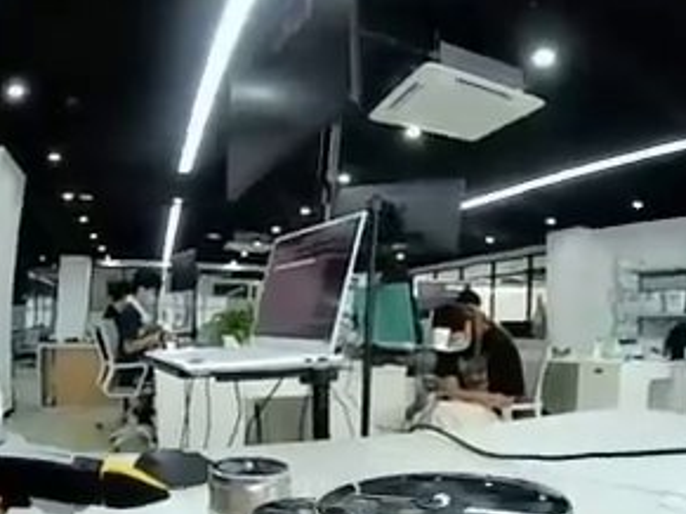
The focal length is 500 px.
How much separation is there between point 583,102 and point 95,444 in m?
4.82

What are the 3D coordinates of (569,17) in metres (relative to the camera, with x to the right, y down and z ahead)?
(1.353, -1.646, 2.760)

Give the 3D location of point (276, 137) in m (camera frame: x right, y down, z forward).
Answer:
(-0.130, -0.228, 0.931)

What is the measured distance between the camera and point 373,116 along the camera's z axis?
3.60 meters

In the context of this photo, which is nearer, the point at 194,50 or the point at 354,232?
the point at 354,232

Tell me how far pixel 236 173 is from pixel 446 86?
7.664 feet

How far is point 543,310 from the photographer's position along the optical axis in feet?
19.41

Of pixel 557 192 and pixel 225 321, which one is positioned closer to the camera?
pixel 225 321

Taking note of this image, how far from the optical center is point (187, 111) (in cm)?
428.1

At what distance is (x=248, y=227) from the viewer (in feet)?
20.90

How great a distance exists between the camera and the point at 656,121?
3656mm

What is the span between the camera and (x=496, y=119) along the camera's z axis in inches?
135.84

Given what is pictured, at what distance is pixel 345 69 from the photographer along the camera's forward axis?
0.71m

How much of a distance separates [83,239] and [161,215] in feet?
3.87

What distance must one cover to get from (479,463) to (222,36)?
273.9 cm

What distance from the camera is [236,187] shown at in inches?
45.05

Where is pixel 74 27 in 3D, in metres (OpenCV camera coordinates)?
(-2.019, -1.755, 2.990)

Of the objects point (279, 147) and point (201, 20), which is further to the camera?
point (201, 20)

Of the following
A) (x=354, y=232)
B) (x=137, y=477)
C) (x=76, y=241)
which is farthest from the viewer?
(x=76, y=241)

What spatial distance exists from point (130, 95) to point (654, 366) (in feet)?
15.90

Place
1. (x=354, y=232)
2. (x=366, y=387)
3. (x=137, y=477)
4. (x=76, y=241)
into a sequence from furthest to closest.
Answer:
1. (x=76, y=241)
2. (x=366, y=387)
3. (x=354, y=232)
4. (x=137, y=477)

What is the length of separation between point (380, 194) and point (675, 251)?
4453mm

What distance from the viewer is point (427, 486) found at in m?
0.10
